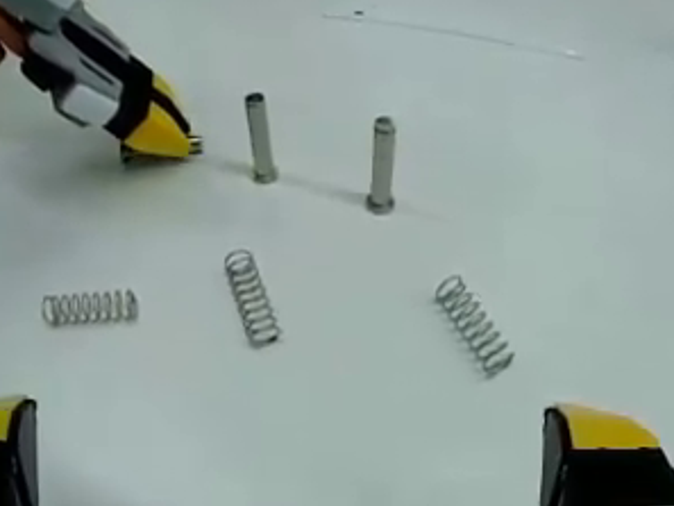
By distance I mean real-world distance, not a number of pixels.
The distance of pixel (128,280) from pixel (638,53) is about 57.3 centimetres.
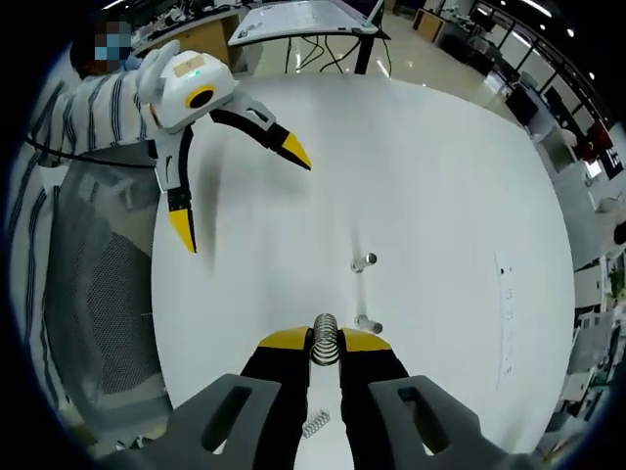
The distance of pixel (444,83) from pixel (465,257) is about 294.0 centimetres.
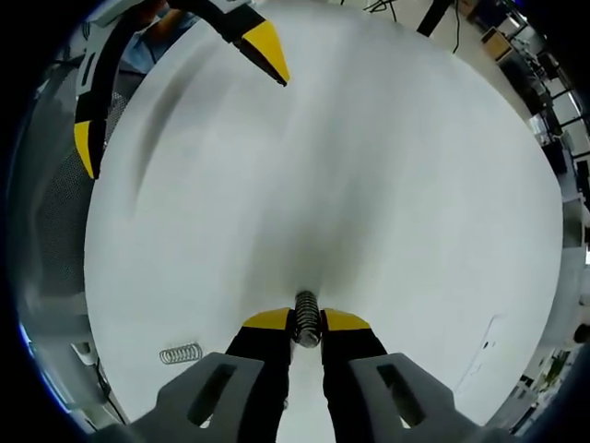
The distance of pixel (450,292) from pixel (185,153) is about 28.0 centimetres.
